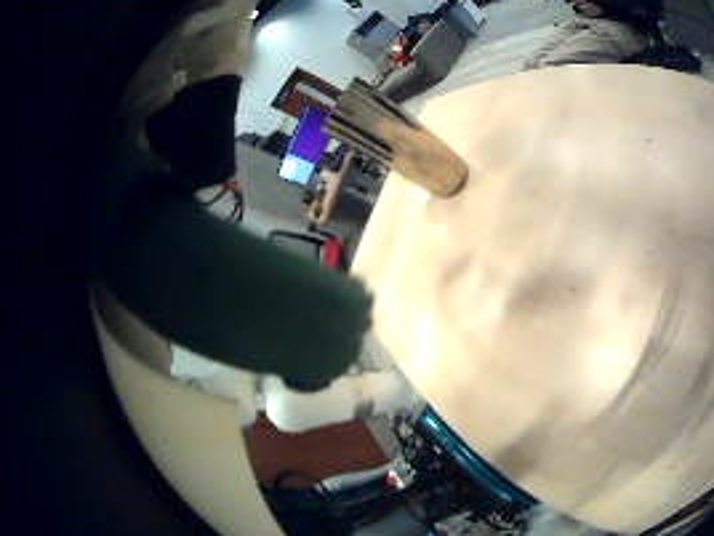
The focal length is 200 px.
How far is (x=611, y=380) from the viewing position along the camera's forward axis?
0.079 m

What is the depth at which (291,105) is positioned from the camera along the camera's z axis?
2.812 meters

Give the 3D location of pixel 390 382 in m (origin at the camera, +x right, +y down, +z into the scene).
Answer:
(0.053, 0.247, 0.407)

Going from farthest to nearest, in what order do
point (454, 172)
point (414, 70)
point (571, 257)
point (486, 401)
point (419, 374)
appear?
point (414, 70) → point (419, 374) → point (454, 172) → point (486, 401) → point (571, 257)

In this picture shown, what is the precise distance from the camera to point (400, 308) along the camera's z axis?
0.456 meters

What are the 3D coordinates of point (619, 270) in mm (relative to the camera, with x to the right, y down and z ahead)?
(276, 13, 89)

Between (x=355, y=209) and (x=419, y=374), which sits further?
(x=355, y=209)

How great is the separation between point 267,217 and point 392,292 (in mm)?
2241

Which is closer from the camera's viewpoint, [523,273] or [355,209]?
[523,273]

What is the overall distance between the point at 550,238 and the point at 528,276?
2.45 inches

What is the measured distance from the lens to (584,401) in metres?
0.102

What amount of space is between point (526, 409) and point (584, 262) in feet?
0.713

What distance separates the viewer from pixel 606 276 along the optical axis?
0.104m

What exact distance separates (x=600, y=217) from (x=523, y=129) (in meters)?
0.232

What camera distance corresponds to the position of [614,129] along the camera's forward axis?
2.84 inches

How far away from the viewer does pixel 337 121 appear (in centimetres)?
27.1

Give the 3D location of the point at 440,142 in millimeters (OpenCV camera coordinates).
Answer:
(137, -235, 307)

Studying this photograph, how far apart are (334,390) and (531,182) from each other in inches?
19.92

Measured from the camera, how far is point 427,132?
0.959 feet

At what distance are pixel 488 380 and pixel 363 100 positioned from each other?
0.461 metres

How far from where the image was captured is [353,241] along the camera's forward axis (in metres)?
2.530

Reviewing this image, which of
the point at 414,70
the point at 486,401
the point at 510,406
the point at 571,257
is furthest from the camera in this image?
the point at 414,70
